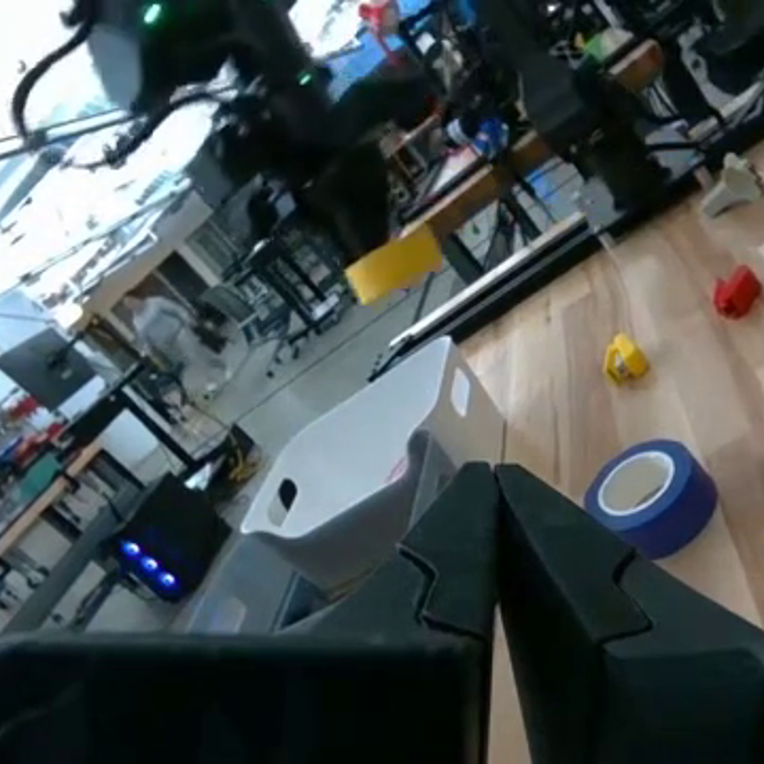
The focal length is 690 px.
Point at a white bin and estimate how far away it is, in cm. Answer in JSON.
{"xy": [342, 463], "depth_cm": 61.5}
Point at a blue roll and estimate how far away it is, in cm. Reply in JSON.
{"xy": [652, 489], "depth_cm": 34.5}
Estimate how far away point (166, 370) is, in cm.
481.0
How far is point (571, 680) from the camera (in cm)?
6.6
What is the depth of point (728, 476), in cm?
34.6
